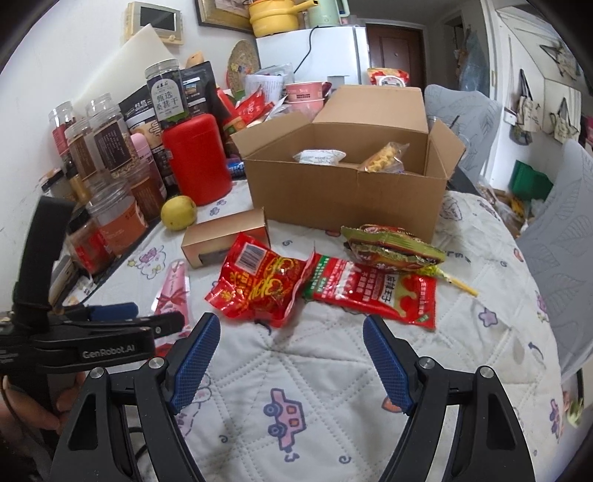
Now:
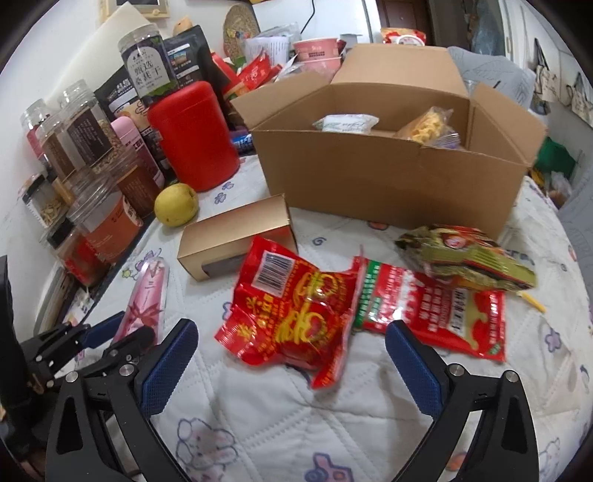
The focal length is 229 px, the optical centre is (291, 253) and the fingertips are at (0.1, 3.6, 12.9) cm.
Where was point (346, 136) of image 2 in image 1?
[316, 167]
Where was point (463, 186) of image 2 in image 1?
[392, 198]
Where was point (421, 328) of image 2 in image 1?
[357, 299]
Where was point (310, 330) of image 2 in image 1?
[271, 288]
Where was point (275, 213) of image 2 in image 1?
[256, 219]
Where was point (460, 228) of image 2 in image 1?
[387, 227]
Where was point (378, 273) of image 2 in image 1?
[327, 262]
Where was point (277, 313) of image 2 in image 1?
[251, 285]
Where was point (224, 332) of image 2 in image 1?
[212, 295]
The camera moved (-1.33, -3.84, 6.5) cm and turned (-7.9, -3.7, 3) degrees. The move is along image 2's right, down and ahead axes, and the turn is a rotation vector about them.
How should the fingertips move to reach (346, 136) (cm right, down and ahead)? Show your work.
In image 1: (316, 167)
Lens distortion: too large to triangulate
Depth by eye ≈ 14.0 cm
Right of the camera ≈ 3.8 cm
Down from the camera ≈ -8.0 cm
Offset = (right, down, depth) - fingertips = (3.8, -8.0, 14.0) - (0.1, 3.6, 12.9) = (3.7, -11.6, 1.1) cm
Would the fingertips close on that exact spot? no
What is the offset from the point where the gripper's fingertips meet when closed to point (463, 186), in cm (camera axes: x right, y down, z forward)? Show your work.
In image 1: (392, 198)
Lens distortion: too large to triangulate
Depth by eye ≈ 12.2 cm
Right of the camera ≈ 12.1 cm
Down from the camera ≈ -4.7 cm
Offset = (right, down, depth) - fingertips = (12.1, -4.7, 12.2) - (0.1, 3.6, 12.9) = (12.0, -8.3, -0.7) cm
Would the fingertips close on that exact spot? no
